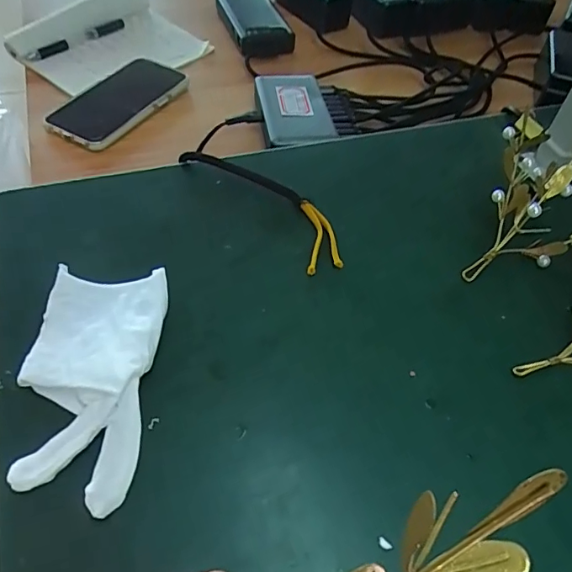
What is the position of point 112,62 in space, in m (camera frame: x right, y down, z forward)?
(-0.202, -0.260, 0.582)

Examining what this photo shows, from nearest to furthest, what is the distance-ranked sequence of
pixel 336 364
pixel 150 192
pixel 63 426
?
pixel 63 426 < pixel 336 364 < pixel 150 192

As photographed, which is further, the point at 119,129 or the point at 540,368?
the point at 119,129

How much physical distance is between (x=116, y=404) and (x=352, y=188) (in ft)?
0.953

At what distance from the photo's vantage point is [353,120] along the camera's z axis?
21.63 inches

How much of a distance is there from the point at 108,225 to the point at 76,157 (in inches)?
5.83

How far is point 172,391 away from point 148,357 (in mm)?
26

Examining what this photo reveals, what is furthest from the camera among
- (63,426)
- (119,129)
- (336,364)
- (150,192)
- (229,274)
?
(119,129)

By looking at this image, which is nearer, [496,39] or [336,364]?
[336,364]

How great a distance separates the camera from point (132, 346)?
32.0 centimetres

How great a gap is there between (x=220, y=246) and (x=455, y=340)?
19.4 cm

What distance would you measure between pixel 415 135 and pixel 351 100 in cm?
10.6

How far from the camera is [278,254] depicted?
0.400 meters

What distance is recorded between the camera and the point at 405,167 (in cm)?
48.1

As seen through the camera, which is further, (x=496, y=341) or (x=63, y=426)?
(x=496, y=341)

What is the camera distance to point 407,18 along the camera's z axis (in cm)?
71.8

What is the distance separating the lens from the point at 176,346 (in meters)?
0.337

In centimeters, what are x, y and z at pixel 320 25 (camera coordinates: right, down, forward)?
(5.0, -37.6, 72.0)

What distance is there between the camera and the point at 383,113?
1.849ft

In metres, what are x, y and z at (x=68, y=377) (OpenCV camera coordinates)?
(-0.132, 0.056, 0.304)

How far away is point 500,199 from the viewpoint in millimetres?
416

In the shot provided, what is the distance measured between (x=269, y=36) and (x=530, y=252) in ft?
1.475

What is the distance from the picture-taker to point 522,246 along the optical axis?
40.8 cm
